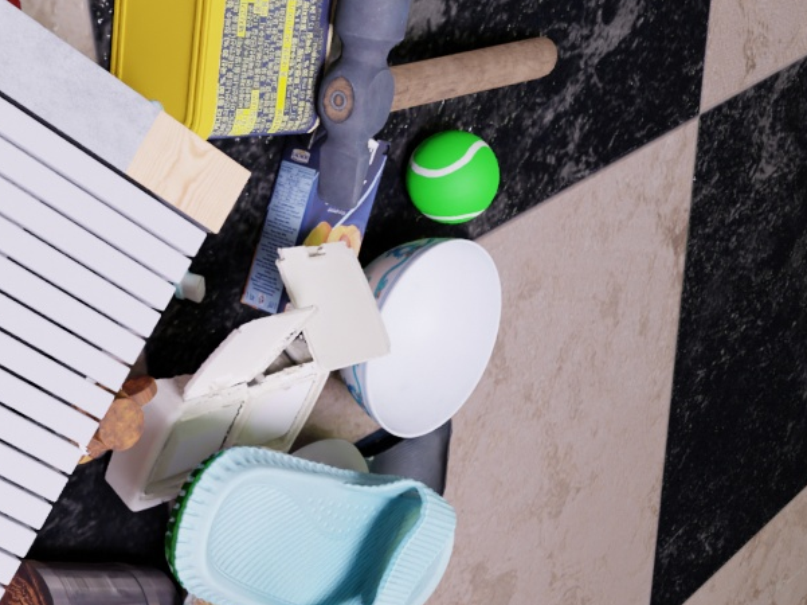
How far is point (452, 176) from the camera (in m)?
0.842
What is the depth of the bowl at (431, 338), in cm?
88.1
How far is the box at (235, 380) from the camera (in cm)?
75.9
